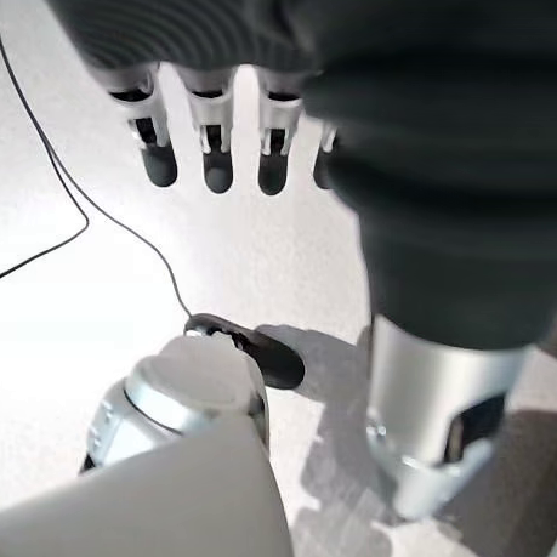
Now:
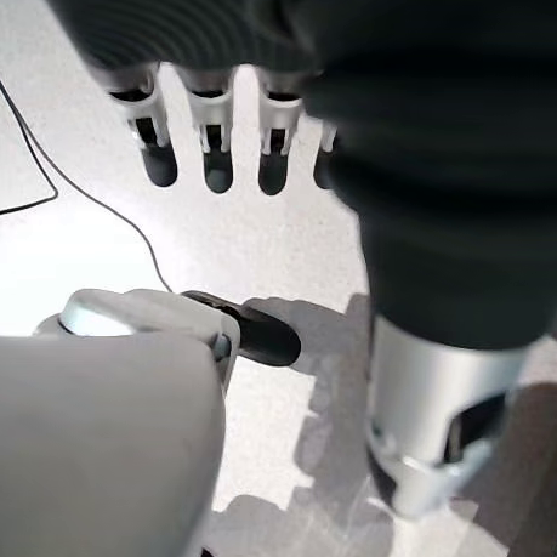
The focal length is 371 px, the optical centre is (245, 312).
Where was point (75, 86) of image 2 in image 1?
[99, 112]
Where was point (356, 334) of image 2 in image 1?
[358, 360]
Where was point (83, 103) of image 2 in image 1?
[106, 129]
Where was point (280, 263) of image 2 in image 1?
[290, 291]
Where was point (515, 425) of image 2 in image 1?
[503, 454]
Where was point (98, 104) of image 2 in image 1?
[121, 131]
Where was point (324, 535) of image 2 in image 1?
[320, 550]
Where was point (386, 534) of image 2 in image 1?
[378, 551]
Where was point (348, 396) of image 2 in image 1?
[349, 420]
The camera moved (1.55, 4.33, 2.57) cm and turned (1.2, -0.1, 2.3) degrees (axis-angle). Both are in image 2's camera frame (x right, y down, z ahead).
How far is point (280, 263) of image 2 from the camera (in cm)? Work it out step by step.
Same point in image 1: (290, 291)
Lens distortion: small
Corrected for the turn = (290, 291) rotated by (-1.2, 0.1, -2.3) degrees = (290, 297)
Shift in y = 297 - 263 = 34 px
Pixels from centre = 297 - 312 = -15 px
Depth = (focal length * move down - pixels from centre * move ahead) / shift = (371 * 4.33 - (-15) * 2.57) / 34 = (1606.43 - (-38.55)) / 34 = 1644.98 / 34 = 48.4 cm
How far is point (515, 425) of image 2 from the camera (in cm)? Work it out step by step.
Same point in image 1: (503, 454)
Lens distortion: too large to triangulate
Estimated depth ≈ 45.9 cm
